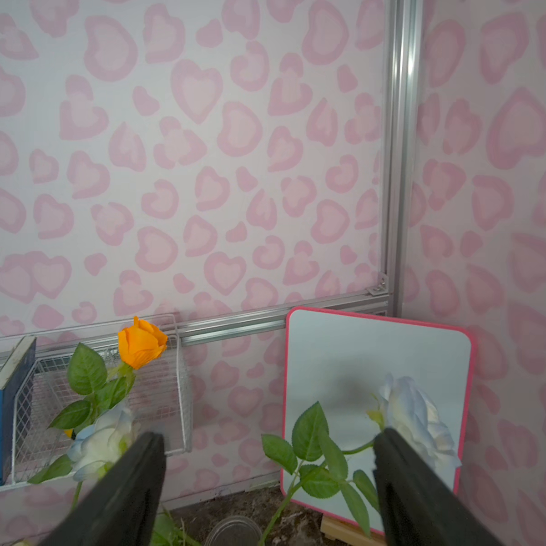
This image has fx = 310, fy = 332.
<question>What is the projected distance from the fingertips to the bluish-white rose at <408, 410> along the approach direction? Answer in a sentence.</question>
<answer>The bluish-white rose at <408, 410> lies ahead of the gripper tips, along the gripper axis, by 4.8 inches.</answer>
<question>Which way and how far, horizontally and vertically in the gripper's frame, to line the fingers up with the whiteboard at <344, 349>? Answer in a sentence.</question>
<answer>Aligning the claw with the whiteboard at <344, 349> in gripper coordinates takes 5.1 inches right and 9.5 inches down.</answer>
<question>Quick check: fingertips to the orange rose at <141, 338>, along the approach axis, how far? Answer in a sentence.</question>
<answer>Along the tool axis, the orange rose at <141, 338> sits beyond the tool tip by 10.0 inches.</answer>
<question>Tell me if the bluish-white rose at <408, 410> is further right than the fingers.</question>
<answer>Yep</answer>
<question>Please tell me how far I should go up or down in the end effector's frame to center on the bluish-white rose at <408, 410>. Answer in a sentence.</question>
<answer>In the end effector's frame, the vertical correction needed to align with the bluish-white rose at <408, 410> is 4.9 inches down.</answer>
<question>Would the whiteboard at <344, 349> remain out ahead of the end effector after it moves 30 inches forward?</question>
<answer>Nope</answer>
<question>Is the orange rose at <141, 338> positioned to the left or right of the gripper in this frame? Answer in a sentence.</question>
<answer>To grasp the orange rose at <141, 338>, the jaws have to slide left.</answer>
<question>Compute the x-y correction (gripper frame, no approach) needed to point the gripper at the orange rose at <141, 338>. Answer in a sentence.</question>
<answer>The alignment correction needed for the orange rose at <141, 338> in the end effector's frame is 6.3 inches left and 6.2 inches down.</answer>
